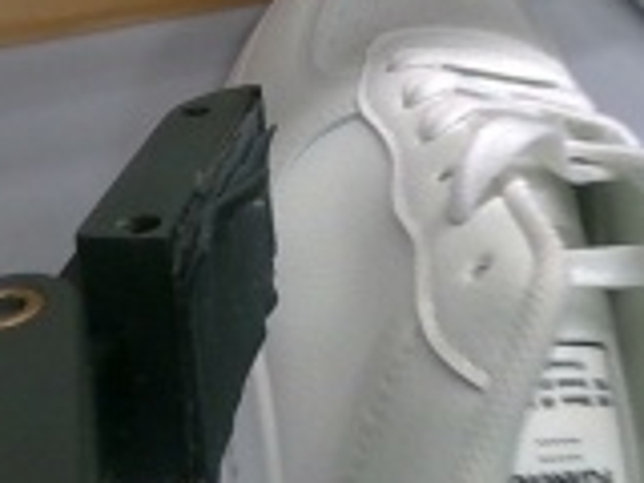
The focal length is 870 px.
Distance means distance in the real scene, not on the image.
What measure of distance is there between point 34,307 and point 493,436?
0.215 feet

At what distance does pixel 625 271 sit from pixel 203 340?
4.25 inches

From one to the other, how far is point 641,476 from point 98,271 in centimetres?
13.9

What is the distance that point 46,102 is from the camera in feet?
0.823

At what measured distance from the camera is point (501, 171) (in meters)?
0.145

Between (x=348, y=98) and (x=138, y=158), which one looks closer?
(x=138, y=158)

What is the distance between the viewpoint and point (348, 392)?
0.150 m

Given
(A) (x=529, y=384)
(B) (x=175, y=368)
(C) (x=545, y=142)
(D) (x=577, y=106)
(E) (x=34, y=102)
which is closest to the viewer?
(B) (x=175, y=368)

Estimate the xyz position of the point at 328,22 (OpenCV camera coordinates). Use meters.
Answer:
(0.002, -0.056, 0.219)

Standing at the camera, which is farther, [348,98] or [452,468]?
[348,98]

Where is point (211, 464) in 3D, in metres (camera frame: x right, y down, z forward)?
(-0.010, 0.021, 0.088)

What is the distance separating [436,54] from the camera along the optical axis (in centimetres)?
19.6

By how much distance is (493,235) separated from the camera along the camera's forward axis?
0.438ft

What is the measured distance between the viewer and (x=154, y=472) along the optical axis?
3.39 inches

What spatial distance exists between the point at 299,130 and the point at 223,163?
107mm

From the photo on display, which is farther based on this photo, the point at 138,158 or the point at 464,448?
the point at 464,448

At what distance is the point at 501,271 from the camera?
0.127 metres

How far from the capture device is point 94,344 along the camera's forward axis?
8.0cm

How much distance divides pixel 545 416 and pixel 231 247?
9.5 centimetres

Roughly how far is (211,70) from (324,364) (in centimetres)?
14.1

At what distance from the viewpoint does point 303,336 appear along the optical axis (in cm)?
17.2

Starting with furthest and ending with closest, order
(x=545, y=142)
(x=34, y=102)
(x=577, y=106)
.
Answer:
(x=34, y=102) → (x=577, y=106) → (x=545, y=142)

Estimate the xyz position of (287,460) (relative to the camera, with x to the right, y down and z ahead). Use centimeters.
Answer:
(-0.5, 3.9, 16.2)
